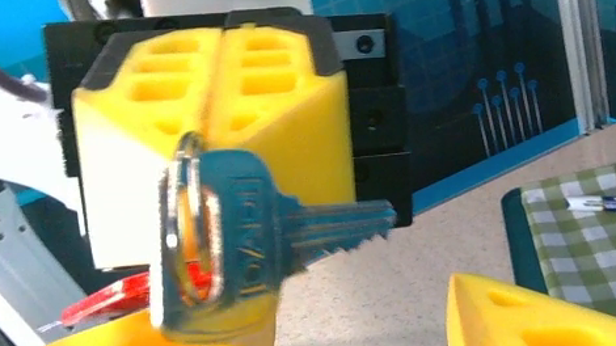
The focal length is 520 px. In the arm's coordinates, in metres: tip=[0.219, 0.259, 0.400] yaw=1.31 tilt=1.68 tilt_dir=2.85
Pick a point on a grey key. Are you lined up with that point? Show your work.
Grey key: at (258, 232)
Going straight down, the gripper lands at: (359, 299)
Offset right in the image ≈ -0.008 m
Offset up in the image ≈ -0.014 m, after correcting for the viewing angle (in raw pixels, the point is above the landing spot)
Image right, in the arm's axes = (cos(yaw), sin(yaw)) = (cos(1.31), sin(1.31)) = (0.258, 0.966)
Image up, in the arm's axes = (-sin(yaw), cos(yaw)) = (-0.966, 0.258)
Move = offset right × image right + offset up × image up = -0.008 × (0.258, 0.966) + (-0.014) × (-0.966, 0.258) = (0.011, -0.011) m
Target = tip + move = (0.219, 0.259) + (0.011, -0.011) = (0.230, 0.248) m
Length of the move = √(0.011² + (-0.011)²) = 0.016 m
Lined up (within 0.02 m)? 0.016 < 0.02, so yes
